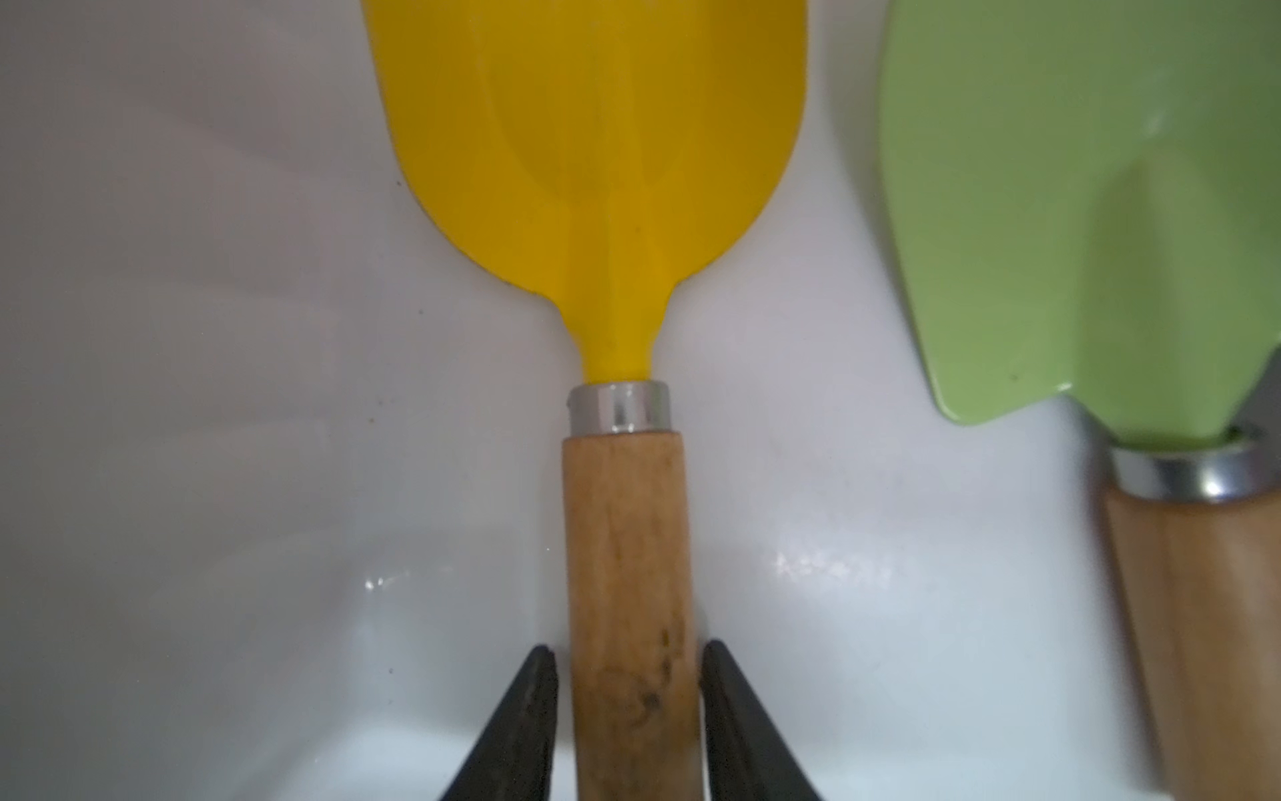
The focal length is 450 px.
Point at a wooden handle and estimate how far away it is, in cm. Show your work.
Position in the image: (634, 649)
Edge pixels: (570, 621), (693, 615)
Span in the image = √((693 - 570)² + (621 - 615)²) = 123 px
Physical span ≈ 2.1 cm
Depth = focal length × physical span / span in the image = 450 × 2.1 / 123 = 7.7 cm
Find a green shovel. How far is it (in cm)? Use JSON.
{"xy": [1083, 123], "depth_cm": 6.8}
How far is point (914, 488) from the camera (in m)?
0.09
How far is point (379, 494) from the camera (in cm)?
9.5
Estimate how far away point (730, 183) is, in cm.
7.9
